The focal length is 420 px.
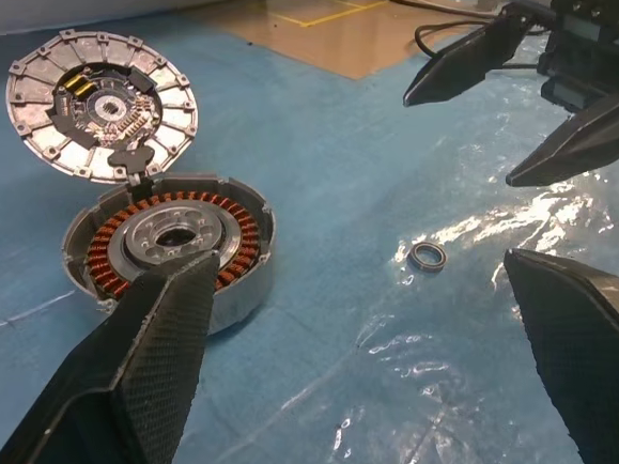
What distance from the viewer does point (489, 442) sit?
16.2 cm

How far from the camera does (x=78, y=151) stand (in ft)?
0.706

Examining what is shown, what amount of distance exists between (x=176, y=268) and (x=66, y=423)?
0.112ft

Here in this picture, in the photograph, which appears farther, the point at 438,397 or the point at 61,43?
the point at 61,43

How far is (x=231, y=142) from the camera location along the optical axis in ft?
1.051

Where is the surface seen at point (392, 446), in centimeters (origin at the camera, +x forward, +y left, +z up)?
(15.9, -3.1, -8.1)

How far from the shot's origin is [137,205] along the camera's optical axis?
0.220m

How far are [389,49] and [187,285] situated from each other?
0.495 metres

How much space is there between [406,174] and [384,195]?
0.033 m

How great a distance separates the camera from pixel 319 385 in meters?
0.176

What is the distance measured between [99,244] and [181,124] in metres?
0.087

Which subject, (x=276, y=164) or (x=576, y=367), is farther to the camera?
(x=276, y=164)

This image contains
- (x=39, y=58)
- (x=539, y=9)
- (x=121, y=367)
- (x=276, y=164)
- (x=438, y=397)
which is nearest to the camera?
(x=121, y=367)

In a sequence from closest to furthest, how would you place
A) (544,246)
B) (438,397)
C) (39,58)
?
(438,397)
(39,58)
(544,246)

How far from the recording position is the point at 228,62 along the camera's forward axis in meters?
0.445

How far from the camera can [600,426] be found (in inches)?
2.69

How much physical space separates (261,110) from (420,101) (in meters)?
0.181

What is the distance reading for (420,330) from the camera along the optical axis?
0.653ft

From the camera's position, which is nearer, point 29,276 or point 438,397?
point 438,397

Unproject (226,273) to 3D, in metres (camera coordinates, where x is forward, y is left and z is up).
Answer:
(0.184, 0.036, -0.018)

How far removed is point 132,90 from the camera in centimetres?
24.2

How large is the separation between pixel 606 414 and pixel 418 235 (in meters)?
0.186

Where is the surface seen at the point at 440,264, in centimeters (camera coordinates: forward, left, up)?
(23.0, -7.2, -1.8)
